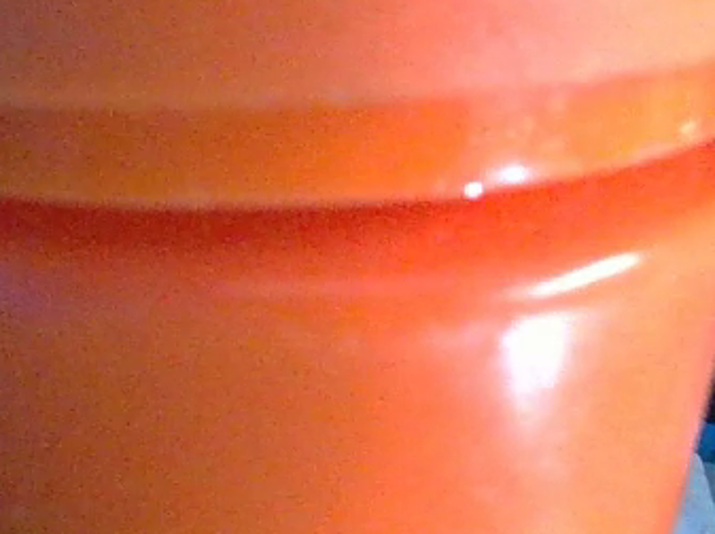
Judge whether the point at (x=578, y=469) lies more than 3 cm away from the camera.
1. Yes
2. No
1
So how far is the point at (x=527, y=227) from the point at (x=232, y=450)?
1.9 cm
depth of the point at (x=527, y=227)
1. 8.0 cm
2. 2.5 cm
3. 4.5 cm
3
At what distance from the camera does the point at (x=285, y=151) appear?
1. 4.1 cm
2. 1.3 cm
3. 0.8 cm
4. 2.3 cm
1
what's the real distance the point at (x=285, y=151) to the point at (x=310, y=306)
0.8 cm
